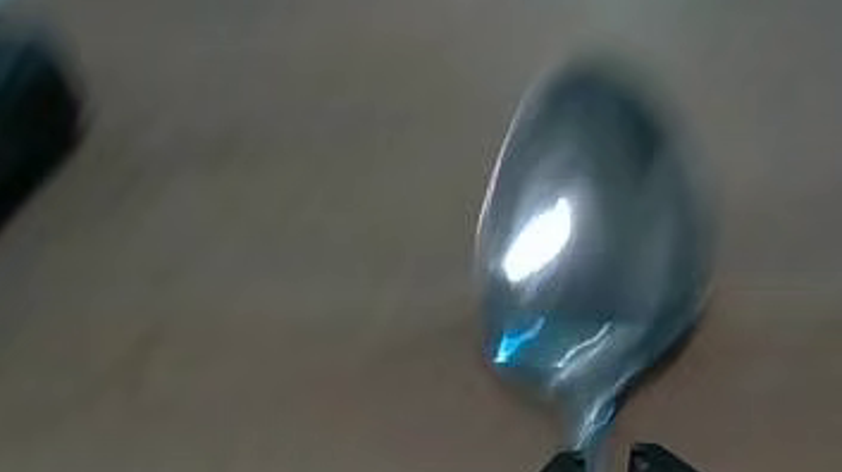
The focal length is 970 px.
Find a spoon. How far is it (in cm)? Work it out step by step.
Position in the image: (592, 241)
Edges: (508, 380), (665, 115)
Size in pixels = sqrt((665 - 508)^2 + (380 - 115)^2) = 308 px
True size: about 4.8 cm
Distance = focal length * true size / size in pixels = 970 * 4.8 / 308 = 15.1 cm
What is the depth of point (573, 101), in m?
0.15
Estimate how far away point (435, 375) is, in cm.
15.1
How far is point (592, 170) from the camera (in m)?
0.14
